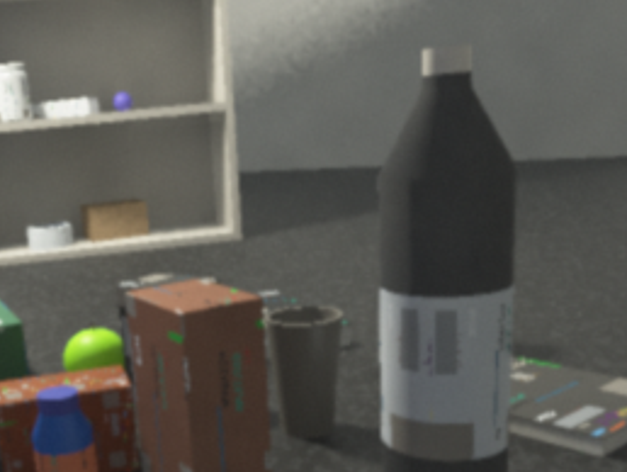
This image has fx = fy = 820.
| the box located at <202, 395> z distance from camera | 22.0 inches. |
| the bottle located at <445, 298> z distance from camera | 22.2 inches. |
| the surface at <25, 436> z distance from camera | 24.5 inches. |
| the surface at <127, 385> z distance from camera | 25.5 inches. |
| the surface at <229, 419> z distance from camera | 22.6 inches. |
| the surface at <193, 351> z distance from camera | 21.7 inches. |
| the bottle located at <445, 298> distance from the box located at <202, 395> | 6.8 inches. |
| measured depth of the surface at <139, 251> | 71.8 inches. |
